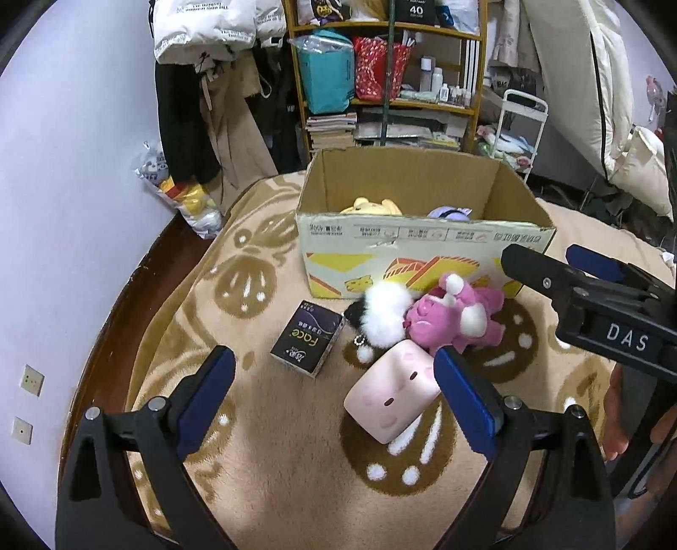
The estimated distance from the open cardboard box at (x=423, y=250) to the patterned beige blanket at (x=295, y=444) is 7.9in.
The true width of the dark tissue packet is 1.9in.
